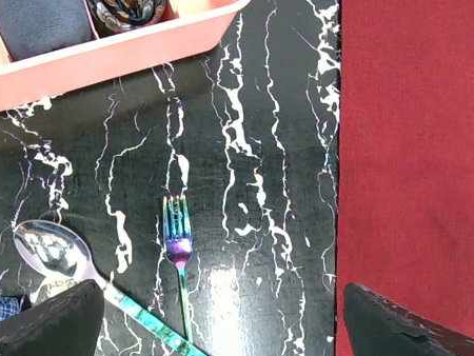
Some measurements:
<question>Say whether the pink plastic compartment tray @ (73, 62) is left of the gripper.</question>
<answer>yes</answer>
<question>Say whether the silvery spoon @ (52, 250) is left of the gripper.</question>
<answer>yes</answer>
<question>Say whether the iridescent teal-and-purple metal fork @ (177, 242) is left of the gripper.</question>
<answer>yes</answer>
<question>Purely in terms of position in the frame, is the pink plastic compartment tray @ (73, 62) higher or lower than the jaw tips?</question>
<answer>higher</answer>
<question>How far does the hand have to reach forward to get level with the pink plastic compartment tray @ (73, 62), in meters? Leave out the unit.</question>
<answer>0.192</answer>
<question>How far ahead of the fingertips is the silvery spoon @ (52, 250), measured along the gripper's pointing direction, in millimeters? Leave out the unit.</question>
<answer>114</answer>
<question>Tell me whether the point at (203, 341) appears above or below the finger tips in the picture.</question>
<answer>below</answer>
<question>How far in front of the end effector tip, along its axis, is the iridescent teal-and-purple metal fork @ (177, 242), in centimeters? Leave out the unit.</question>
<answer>14.6</answer>
